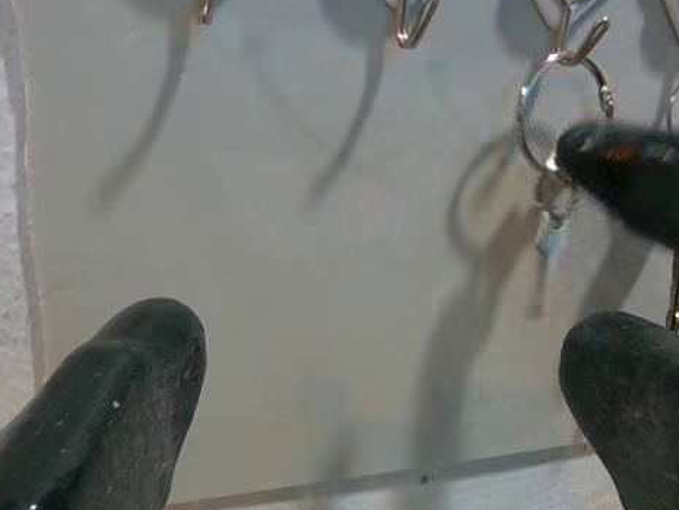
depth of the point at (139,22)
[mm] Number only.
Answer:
179
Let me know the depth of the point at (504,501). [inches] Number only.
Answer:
10.8
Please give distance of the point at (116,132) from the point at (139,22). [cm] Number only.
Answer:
3.3
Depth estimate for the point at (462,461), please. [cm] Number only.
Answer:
26.0
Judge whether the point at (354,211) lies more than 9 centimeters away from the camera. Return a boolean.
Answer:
True
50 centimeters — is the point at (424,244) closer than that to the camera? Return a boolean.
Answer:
True
